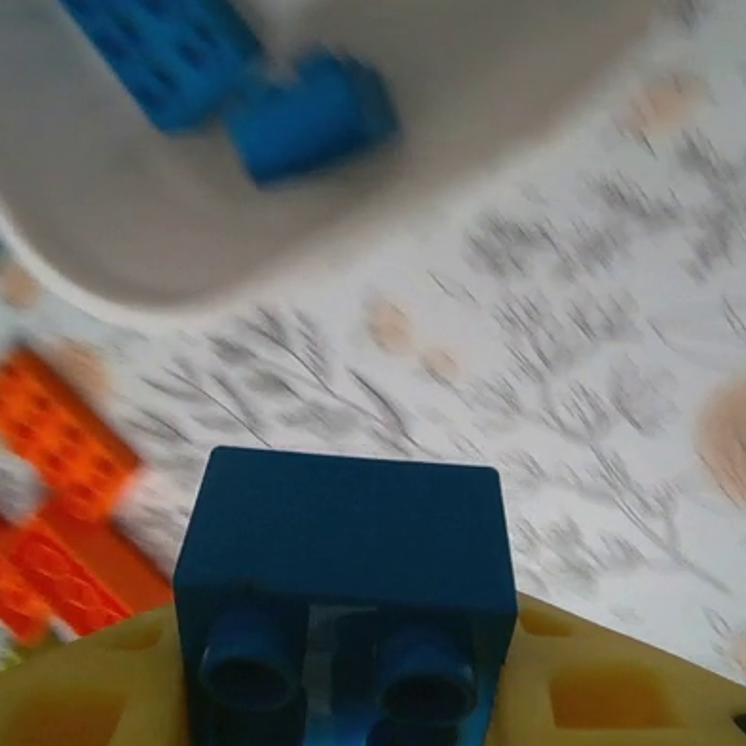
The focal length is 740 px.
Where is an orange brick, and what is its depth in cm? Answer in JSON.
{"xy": [48, 428], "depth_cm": 26.2}
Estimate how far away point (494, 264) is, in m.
0.199
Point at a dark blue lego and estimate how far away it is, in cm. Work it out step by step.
Pixel: (293, 130)
Edges: (237, 150), (382, 83)
Size in pixels = sqrt((382 - 237)^2 + (150 - 83)^2) = 160 px
Physical size: about 3.9 cm
Depth = focal length * physical size / size in pixels = 740 * 3.9 / 160 = 18.0 cm
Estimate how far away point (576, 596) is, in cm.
22.2
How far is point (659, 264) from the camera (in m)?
0.185
